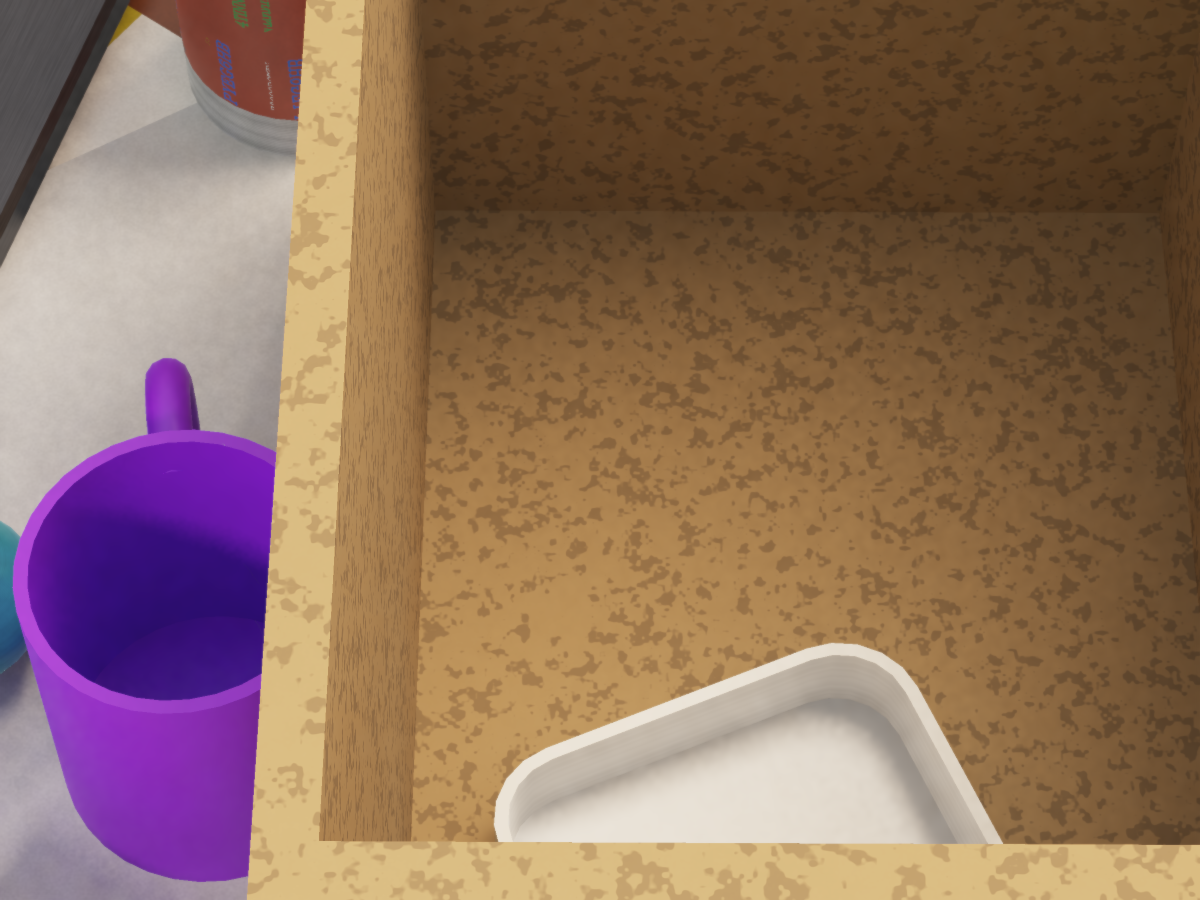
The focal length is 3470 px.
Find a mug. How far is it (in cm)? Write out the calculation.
Location: (155, 625)
Opposite edges: (122, 858), (154, 362)
Size in pixels = √((154 − 122)² + (858 − 362)²) = 497 px
Actual size ≈ 10.9 cm
Depth = focal length × actual size / size in pixels = 3470 × 10.9 / 497 = 76.1 cm
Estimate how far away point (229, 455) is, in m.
0.737
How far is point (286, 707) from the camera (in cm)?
54.1
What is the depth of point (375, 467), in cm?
65.0
